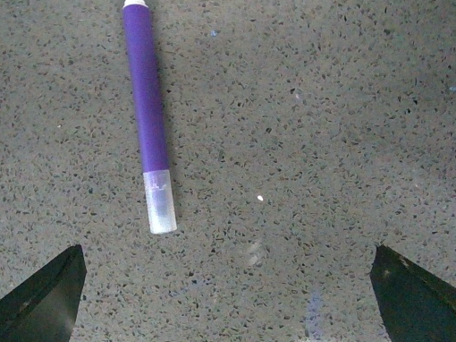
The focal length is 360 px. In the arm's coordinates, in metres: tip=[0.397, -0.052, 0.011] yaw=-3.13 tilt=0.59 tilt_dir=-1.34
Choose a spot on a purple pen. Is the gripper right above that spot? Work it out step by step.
Purple pen: pixel (142, 59)
Going straight down, the gripper lands at: (230, 232)
Offset right in the picture ≈ -0.050 m
Offset up in the picture ≈ 0.095 m
Picture right, in the arm's axes = (cos(yaw), sin(yaw)) = (cos(-3.13), sin(-3.13)) = (-1.000, -0.012)
Picture up, in the arm's axes = (-sin(yaw), cos(yaw)) = (0.012, -1.000)
Move = offset right × picture right + offset up × picture up = -0.050 × (-1.000, -0.012) + 0.095 × (0.012, -1.000) = (0.051, -0.094) m
Goal = tip + move = (0.397, -0.052) + (0.051, -0.094) = (0.448, -0.146) m
Distance to move = √(0.051² + (-0.094)²) = 0.107 m
Lined up (within 0.02 m)? 0.107 ≥ 0.02, so no
